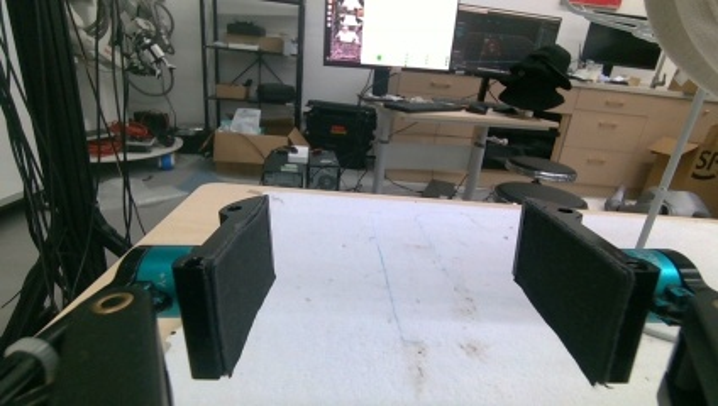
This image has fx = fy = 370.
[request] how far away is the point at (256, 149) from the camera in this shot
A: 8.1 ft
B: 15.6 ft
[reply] A
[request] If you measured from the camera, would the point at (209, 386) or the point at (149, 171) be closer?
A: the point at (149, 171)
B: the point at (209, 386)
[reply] B
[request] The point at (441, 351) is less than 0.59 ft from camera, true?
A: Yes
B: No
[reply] B
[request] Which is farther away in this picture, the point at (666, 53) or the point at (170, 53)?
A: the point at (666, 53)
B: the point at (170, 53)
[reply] B
